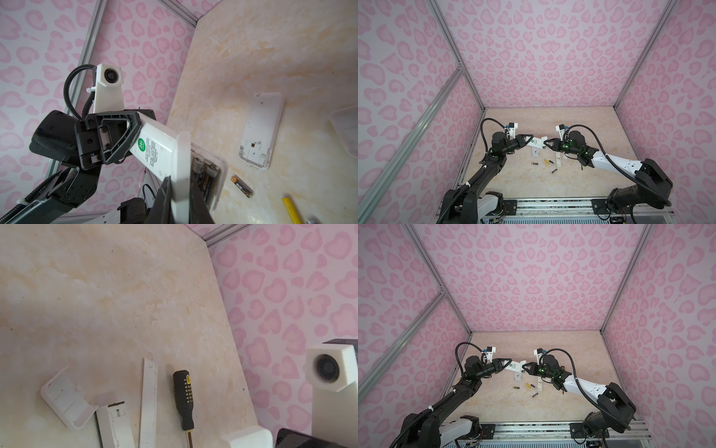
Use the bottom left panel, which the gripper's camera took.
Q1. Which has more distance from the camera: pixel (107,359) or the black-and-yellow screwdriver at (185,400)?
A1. the black-and-yellow screwdriver at (185,400)

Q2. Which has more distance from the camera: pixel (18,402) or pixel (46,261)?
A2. pixel (46,261)

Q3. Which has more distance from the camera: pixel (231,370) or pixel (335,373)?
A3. pixel (231,370)

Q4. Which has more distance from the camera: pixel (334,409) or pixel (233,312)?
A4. pixel (233,312)

